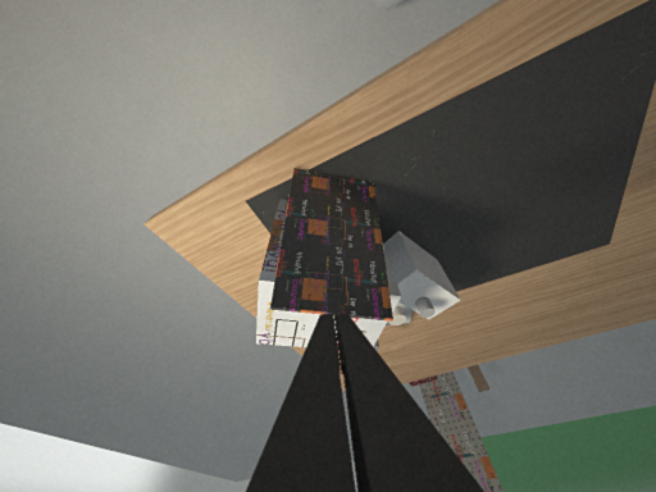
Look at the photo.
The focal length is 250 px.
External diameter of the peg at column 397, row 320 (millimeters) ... 30
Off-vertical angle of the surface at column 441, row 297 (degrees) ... 89
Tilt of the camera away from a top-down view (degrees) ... 38
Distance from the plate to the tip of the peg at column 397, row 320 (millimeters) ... 19
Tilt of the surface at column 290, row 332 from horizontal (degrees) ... 0
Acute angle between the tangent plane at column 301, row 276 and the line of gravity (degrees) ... 15
